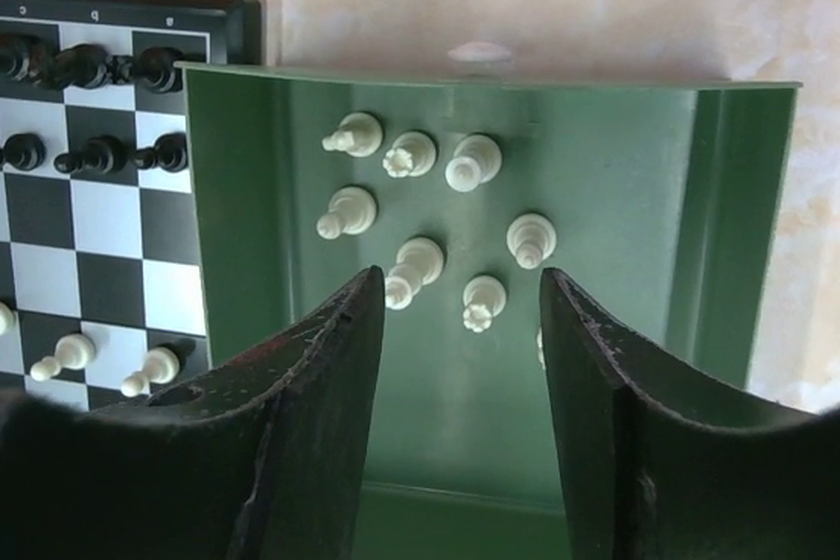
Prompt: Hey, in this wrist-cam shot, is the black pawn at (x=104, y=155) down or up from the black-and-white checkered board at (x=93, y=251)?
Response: Up.

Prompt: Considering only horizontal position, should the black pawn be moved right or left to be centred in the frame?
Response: Right.

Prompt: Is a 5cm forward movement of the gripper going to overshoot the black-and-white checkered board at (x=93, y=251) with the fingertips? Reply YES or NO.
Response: NO.

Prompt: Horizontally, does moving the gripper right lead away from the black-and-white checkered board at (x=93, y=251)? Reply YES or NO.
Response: YES.

